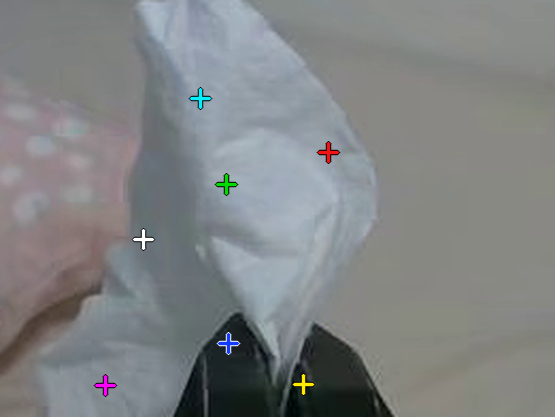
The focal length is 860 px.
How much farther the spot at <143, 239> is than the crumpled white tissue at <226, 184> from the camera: 0.023 m.
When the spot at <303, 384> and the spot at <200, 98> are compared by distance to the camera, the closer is the spot at <303, 384>.
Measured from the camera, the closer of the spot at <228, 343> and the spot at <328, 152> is the spot at <228, 343>.
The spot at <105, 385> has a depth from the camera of 0.135 m.
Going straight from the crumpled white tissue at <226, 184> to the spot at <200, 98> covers 0.013 m.
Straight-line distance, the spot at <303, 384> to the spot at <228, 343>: 0.010 m.
